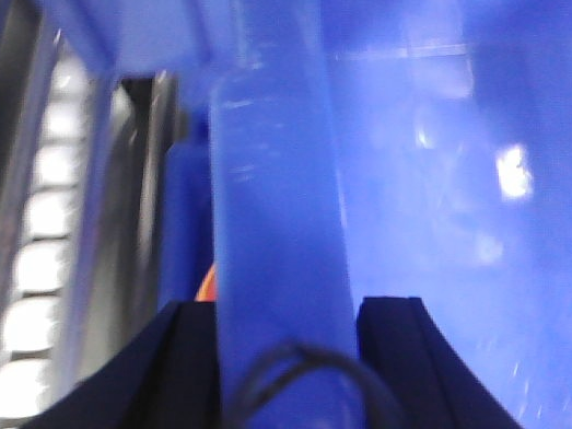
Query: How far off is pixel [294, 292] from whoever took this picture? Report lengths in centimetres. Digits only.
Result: 9.5
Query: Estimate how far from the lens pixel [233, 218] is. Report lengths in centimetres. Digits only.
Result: 10.2
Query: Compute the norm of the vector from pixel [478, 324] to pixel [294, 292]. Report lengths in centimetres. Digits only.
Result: 18.8
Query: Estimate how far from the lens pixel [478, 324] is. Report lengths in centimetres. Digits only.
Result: 25.7
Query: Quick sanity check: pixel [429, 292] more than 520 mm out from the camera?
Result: Nope
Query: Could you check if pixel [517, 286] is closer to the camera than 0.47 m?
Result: Yep
